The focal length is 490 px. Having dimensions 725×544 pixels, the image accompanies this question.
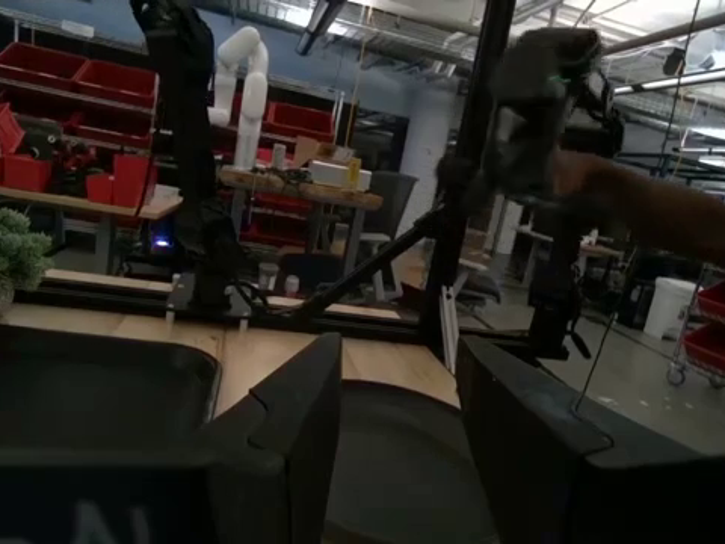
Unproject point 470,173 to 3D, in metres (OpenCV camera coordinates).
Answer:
(0.174, -0.159, 0.789)

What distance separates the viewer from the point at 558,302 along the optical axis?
859 millimetres

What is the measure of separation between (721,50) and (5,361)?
18.504 feet

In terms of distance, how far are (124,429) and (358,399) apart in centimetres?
24.5

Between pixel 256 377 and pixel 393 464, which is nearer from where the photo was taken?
pixel 393 464

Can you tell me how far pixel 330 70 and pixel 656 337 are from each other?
4147mm

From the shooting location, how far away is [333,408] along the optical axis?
8.8 cm

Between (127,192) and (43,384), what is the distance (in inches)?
70.73

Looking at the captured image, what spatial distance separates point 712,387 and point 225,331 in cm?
413.8

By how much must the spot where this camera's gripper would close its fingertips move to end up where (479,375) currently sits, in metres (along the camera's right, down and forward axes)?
(0.011, -0.001, -0.020)

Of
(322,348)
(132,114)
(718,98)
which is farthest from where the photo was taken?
(718,98)

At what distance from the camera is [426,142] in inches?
213.58

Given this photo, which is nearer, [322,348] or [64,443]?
[322,348]

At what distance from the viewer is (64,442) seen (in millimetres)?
393

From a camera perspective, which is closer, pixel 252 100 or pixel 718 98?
pixel 252 100

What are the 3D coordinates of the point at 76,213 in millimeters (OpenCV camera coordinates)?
(-1204, -244, 2049)

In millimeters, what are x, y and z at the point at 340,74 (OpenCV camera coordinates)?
(-235, -2116, 5263)

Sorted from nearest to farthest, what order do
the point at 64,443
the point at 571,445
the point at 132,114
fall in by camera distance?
the point at 571,445 < the point at 64,443 < the point at 132,114

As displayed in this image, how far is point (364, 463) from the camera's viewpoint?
45.4cm

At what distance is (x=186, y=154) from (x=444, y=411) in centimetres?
47.6

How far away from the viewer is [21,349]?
0.521m

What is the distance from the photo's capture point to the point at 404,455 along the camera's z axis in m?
0.479

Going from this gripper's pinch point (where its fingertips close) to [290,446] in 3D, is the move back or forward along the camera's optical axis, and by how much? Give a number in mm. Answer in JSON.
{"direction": "back", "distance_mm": 49}

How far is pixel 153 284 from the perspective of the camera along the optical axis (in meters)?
0.837

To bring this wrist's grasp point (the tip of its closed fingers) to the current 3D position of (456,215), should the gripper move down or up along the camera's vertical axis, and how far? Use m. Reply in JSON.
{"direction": "up", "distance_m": 0.112}

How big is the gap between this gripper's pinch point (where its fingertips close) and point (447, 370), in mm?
671

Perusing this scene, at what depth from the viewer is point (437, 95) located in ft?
17.630
